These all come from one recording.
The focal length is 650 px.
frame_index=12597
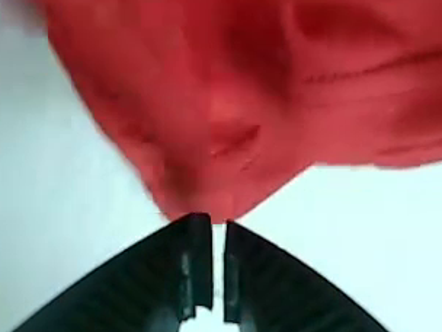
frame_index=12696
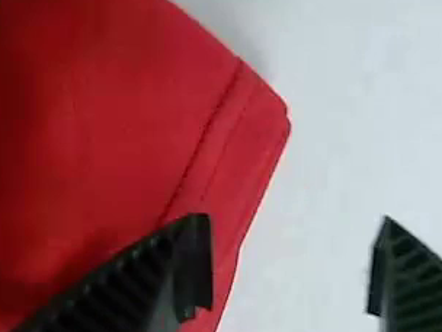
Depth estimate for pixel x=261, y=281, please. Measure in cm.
Approx. 19.6 cm

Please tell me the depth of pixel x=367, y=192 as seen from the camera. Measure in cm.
Approx. 19.7 cm

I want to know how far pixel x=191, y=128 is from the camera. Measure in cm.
Approx. 16.0 cm

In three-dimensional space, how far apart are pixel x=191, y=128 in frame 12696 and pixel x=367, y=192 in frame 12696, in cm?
Approx. 6.6 cm

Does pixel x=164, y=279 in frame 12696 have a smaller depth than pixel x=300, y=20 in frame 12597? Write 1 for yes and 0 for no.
1

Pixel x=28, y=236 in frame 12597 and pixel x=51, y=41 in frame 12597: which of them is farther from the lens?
Pixel x=28, y=236 in frame 12597

